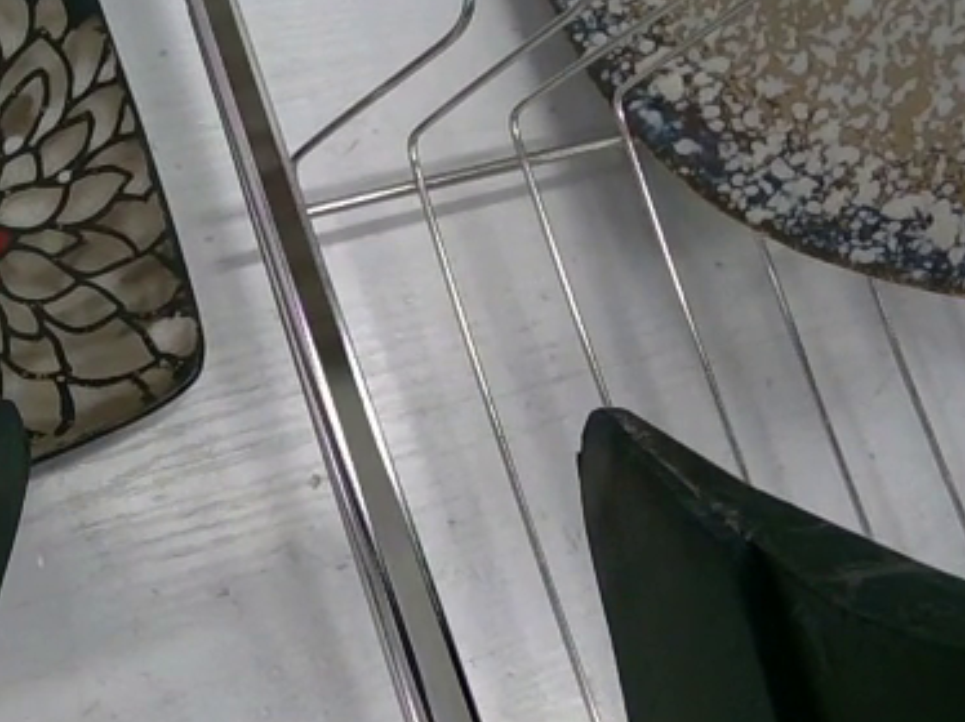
Input: Sideways direction to move the gripper away from the large grey speckled round plate at (940, 117)?
(a) right
(b) left
Output: b
Input: After the gripper moves 5 centimeters in its pointing direction, are the fingertips beyond the point level with the large grey speckled round plate at (940, 117)?
(a) No
(b) Yes
Output: a
